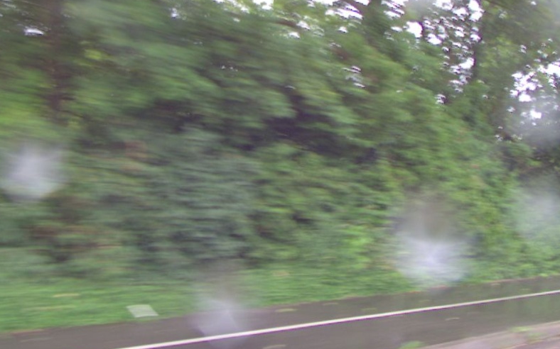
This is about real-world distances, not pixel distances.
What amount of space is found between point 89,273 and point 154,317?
1.36 metres

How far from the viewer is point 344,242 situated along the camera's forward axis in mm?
12189

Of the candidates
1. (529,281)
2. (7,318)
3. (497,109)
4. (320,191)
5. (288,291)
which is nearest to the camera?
(7,318)

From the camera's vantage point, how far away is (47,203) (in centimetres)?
980

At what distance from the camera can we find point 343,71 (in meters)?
13.1

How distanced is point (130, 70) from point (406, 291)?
609cm

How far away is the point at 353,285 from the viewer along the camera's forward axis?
468 inches

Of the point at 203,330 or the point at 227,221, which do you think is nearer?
the point at 203,330

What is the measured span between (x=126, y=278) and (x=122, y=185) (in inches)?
47.5

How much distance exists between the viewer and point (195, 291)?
9.48 metres

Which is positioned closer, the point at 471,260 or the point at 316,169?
the point at 316,169

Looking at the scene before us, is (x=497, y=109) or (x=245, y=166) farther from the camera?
(x=497, y=109)

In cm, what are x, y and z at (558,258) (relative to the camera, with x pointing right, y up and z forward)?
(678, -201, 1793)

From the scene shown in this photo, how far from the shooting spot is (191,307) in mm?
9352

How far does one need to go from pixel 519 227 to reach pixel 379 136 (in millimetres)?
5417

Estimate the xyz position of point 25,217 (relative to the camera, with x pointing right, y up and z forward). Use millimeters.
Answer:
(-3431, -554, 9210)

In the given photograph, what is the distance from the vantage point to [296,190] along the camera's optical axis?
11.9 meters

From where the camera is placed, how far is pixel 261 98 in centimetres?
1107

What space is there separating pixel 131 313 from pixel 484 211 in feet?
29.8

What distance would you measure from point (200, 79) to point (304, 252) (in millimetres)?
3588

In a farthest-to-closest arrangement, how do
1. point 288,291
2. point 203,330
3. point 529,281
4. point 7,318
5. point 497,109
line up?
point 497,109 → point 529,281 → point 288,291 → point 203,330 → point 7,318

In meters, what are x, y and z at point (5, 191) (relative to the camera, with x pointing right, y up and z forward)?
(-3.42, -0.19, 8.52)

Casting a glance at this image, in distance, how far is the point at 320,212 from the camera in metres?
12.3
